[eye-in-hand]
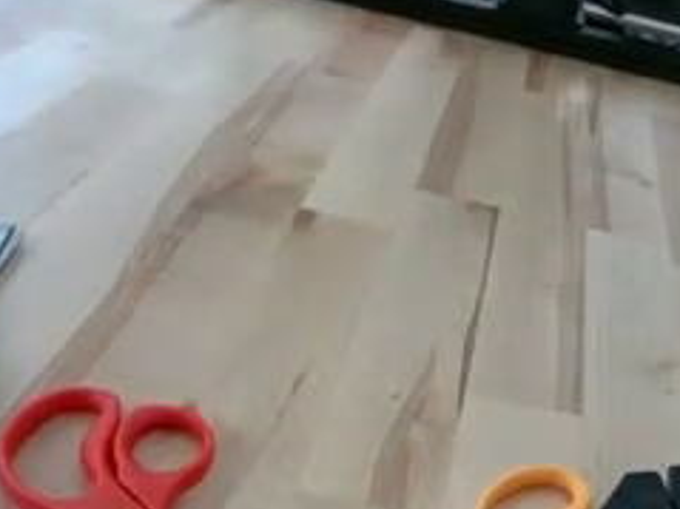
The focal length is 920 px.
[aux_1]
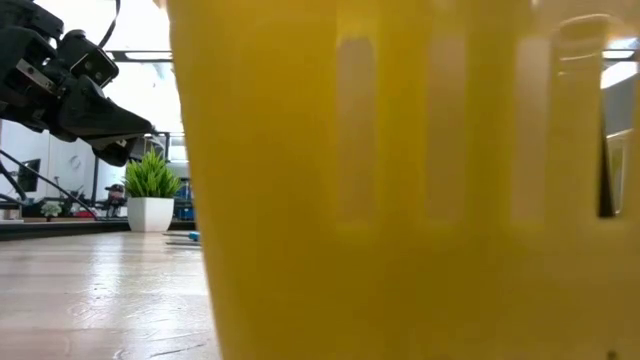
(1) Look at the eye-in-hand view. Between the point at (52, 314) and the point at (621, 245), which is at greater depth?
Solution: the point at (621, 245)
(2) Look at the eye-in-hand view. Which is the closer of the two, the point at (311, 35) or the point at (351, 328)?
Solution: the point at (351, 328)
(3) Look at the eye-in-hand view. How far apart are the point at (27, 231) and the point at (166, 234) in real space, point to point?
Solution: around 0.049 metres
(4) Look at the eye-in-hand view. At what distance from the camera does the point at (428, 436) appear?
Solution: around 0.302 metres
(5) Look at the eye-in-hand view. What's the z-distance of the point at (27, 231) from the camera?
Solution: around 0.392 metres
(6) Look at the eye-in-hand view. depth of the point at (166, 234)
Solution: around 0.401 metres
